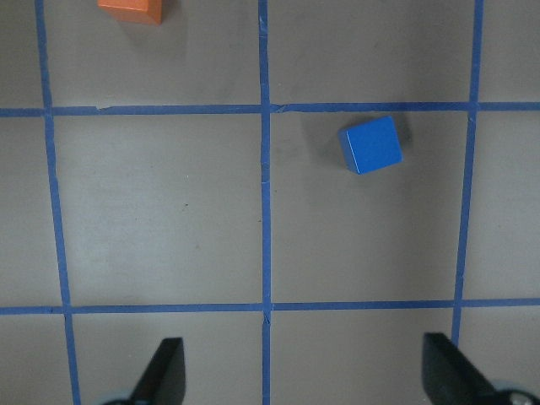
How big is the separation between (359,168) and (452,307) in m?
0.230

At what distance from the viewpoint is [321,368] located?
1.649 feet

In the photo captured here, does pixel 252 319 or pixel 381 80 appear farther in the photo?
pixel 252 319

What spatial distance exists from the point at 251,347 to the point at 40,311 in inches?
10.37

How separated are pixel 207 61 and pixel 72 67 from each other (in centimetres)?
15.0

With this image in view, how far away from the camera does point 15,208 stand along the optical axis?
46.1 cm

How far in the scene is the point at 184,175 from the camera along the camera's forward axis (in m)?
0.458

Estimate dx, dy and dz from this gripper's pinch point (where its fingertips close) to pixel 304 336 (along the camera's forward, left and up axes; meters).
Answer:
(0.334, -0.029, -0.111)

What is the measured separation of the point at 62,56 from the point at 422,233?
461 millimetres

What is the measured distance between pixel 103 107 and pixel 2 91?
115mm

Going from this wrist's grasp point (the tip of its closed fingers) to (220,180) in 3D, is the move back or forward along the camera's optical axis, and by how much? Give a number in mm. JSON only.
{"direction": "forward", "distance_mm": 299}

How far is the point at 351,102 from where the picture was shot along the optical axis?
0.447 m

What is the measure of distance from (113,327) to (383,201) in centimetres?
36.6

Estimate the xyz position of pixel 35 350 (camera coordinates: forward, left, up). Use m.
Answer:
(0.492, 0.298, -0.187)

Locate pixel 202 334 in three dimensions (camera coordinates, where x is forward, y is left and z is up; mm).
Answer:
(492, 86, -166)

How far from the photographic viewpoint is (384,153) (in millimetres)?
407

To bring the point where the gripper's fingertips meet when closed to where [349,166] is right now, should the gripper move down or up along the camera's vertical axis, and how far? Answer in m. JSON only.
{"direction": "up", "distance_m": 0.099}

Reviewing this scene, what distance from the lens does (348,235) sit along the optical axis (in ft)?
1.553

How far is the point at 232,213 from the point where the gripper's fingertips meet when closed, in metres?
0.315

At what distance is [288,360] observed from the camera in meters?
0.500

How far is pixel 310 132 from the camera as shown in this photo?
452 mm

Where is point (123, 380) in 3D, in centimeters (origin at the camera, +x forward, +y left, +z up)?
(50.2, 19.0, -22.9)

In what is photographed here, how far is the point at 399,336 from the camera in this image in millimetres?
497

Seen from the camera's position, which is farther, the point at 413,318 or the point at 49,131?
the point at 413,318

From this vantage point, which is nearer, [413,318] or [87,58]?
[87,58]
